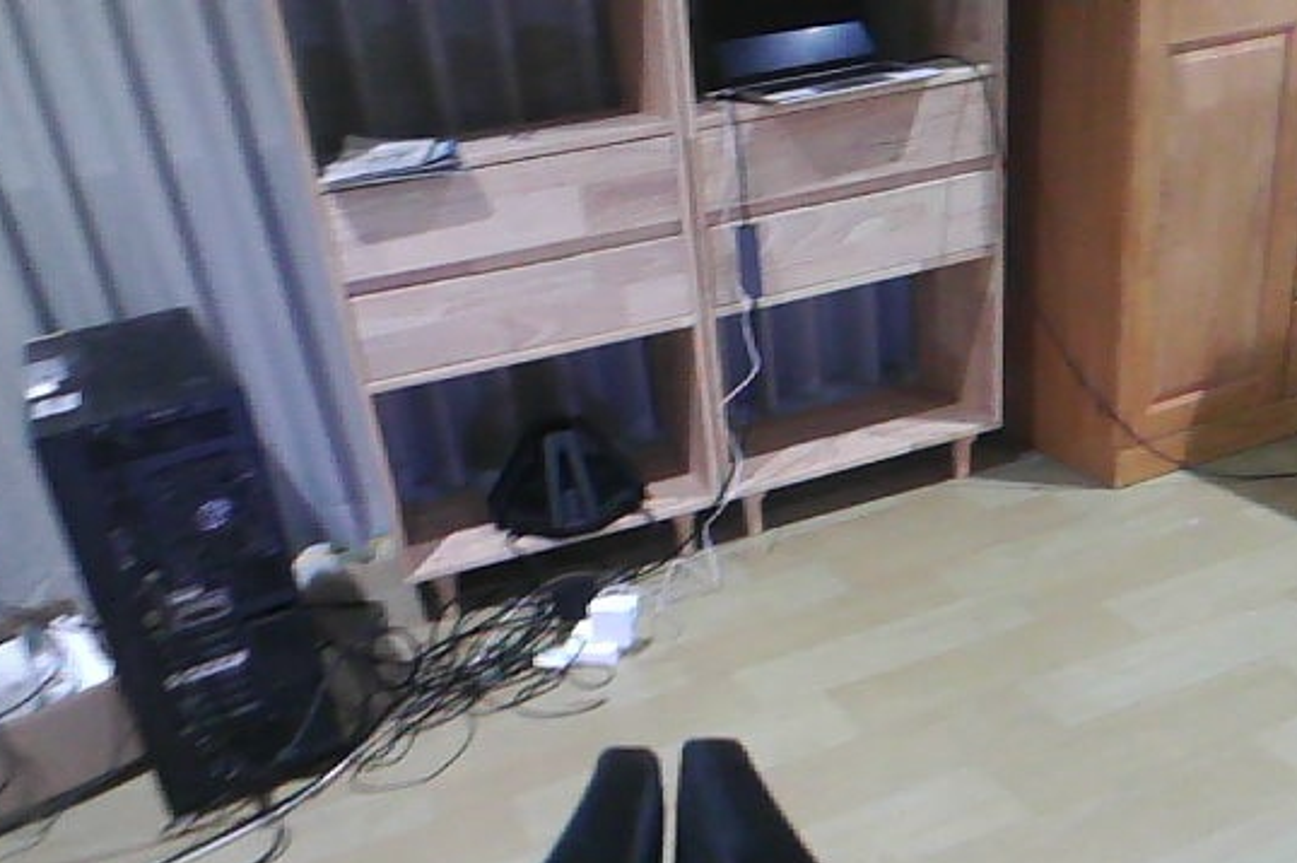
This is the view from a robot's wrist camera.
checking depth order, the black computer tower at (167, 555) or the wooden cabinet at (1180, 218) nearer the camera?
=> the black computer tower
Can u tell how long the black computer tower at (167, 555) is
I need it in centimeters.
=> roughly 73.9 cm
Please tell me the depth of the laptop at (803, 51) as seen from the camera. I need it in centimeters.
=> roughly 207.7 cm
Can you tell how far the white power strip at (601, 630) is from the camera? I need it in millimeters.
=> roughly 1945 mm
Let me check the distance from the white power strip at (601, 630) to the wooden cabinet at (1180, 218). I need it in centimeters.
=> roughly 122.2 cm
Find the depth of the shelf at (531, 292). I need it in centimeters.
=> roughly 190.0 cm
